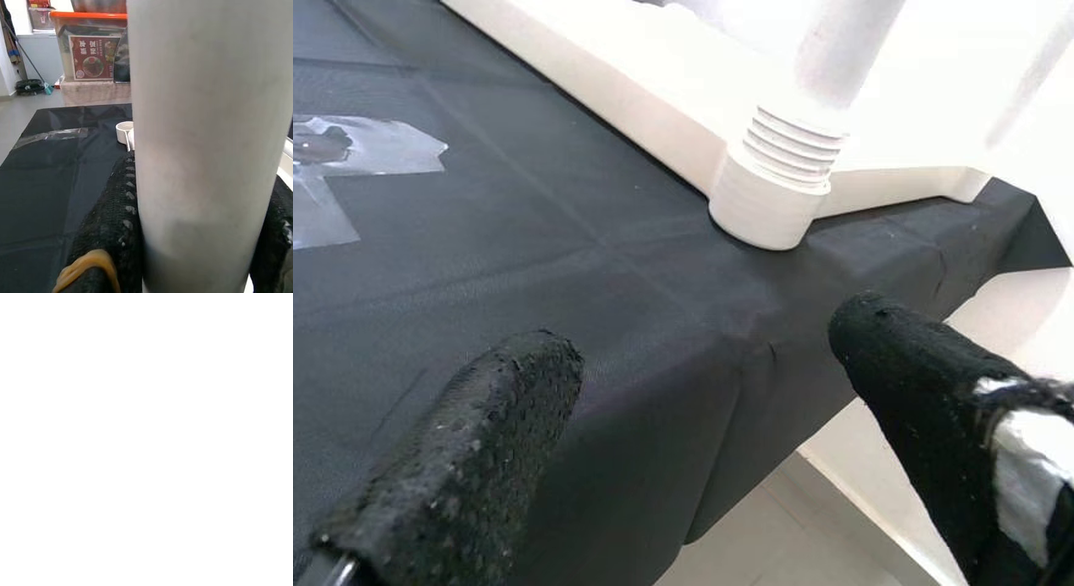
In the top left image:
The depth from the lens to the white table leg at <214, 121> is 0.052 meters.
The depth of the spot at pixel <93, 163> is 0.474 meters.
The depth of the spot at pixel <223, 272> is 0.059 meters.
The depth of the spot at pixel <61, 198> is 0.391 meters.
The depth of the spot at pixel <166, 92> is 0.054 meters.
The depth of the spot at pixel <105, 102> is 1.073 meters.
